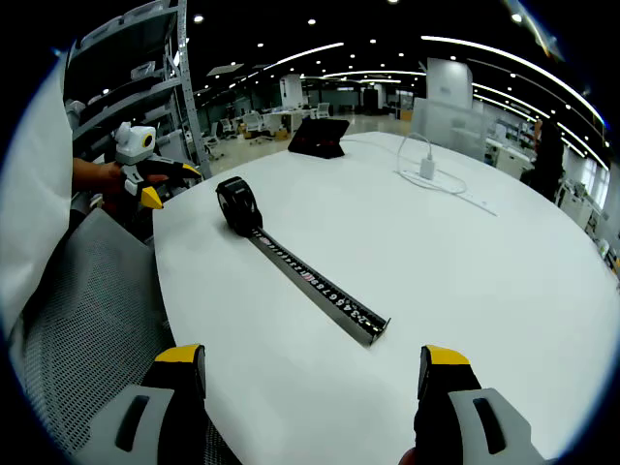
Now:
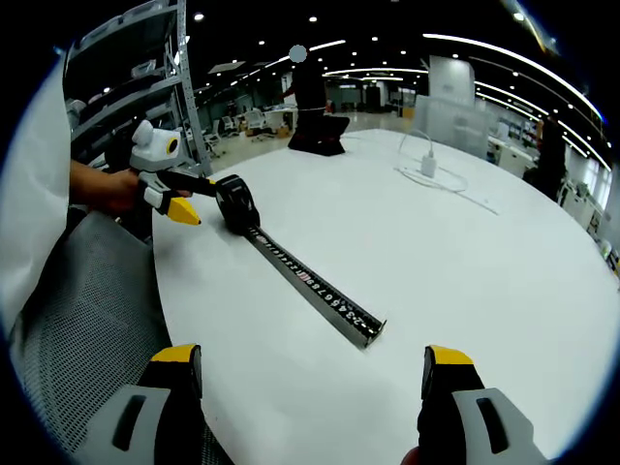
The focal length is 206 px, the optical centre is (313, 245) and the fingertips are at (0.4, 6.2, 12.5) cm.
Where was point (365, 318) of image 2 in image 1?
[369, 317]
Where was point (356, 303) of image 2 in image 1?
[360, 302]
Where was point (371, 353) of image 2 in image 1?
[375, 350]
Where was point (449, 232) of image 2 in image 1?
[448, 235]
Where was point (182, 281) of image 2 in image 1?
[184, 281]
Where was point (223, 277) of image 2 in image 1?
[228, 279]
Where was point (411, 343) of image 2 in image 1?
[411, 341]
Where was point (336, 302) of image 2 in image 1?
[341, 302]
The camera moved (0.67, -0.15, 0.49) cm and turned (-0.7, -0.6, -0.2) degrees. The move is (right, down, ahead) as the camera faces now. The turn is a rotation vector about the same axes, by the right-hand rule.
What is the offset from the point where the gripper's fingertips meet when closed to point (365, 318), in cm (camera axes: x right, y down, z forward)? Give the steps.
Same point in image 1: (369, 317)
Lens distortion: small
Without the rotation = (369, 317) rotated by (0.7, 0.6, 0.2) degrees = (371, 315)
Parallax in x = 371 - 365 = 6 px, too small to triangulate
Estimated depth ~ 16.9 cm
Right of the camera ~ 4.6 cm
Down from the camera ~ 6.5 cm
From the fingertips = (right, down, depth) - fingertips = (4.6, 6.5, 16.9) - (0.4, 6.2, 12.5) = (4.2, 0.3, 4.4) cm
Would the fingertips close on that exact spot? no
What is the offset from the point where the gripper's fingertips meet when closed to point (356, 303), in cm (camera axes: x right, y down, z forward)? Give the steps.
Same point in image 1: (360, 302)
Lens distortion: small
Without the rotation = (360, 302) rotated by (0.7, 0.6, 0.2) degrees = (362, 300)
Parallax in x = 362 - 356 = 6 px, too small to triangulate
Estimated depth ~ 18.2 cm
Right of the camera ~ 3.9 cm
Down from the camera ~ 5.4 cm
From the fingertips = (right, down, depth) - fingertips = (3.9, 5.4, 18.2) - (0.4, 6.2, 12.5) = (3.5, -0.8, 5.7) cm
Would the fingertips close on that exact spot? no
